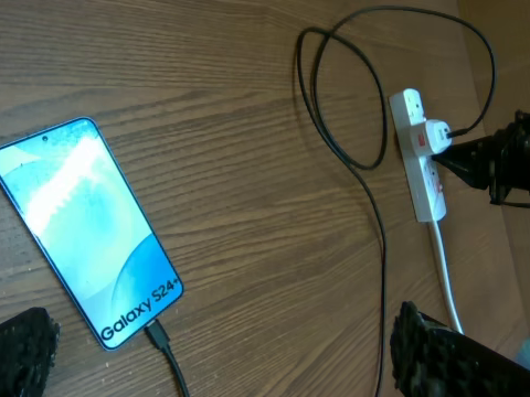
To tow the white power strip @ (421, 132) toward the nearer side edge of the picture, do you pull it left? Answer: no
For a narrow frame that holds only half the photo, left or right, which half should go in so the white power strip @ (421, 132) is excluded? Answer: left
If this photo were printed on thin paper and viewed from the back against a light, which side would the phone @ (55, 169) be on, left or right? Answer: right
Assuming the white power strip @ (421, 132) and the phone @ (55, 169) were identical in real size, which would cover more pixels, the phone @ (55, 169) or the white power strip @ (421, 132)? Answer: the phone
